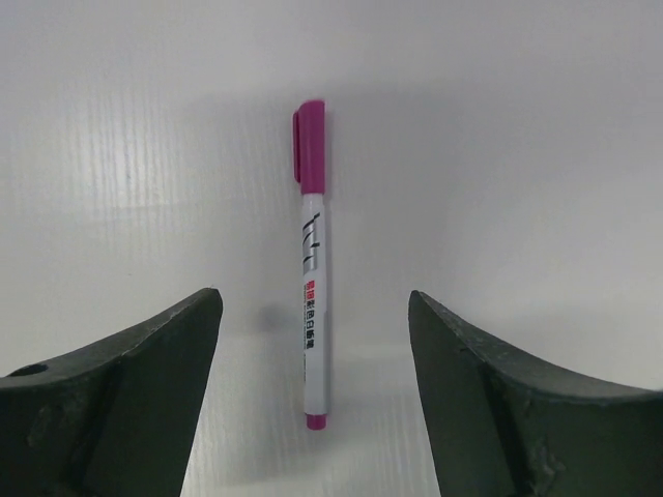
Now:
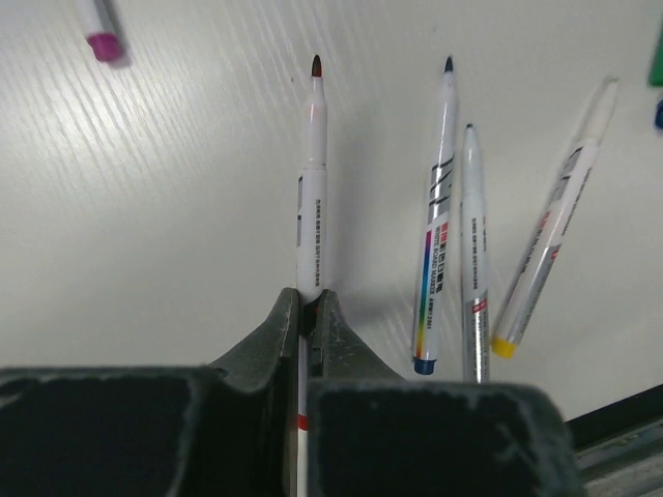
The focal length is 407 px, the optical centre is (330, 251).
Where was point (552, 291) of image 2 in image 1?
out of view
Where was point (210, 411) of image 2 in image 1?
on the gripper
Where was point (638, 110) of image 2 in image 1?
out of view
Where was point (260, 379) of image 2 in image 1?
on the gripper
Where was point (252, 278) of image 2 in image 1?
out of view
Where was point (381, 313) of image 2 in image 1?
out of view
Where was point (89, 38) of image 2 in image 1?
[310, 415]
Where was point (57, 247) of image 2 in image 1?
out of view
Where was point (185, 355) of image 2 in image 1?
out of view
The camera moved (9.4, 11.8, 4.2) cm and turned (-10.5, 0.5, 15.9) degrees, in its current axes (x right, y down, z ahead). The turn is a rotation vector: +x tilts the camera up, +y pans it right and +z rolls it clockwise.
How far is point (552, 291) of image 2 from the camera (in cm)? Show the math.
Same point in image 1: out of view, so can't triangulate
Depth ≈ 18.7 cm
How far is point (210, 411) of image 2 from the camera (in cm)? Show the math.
Same point in image 1: it moves with the camera, so can't triangulate
Depth ≈ 3.8 cm
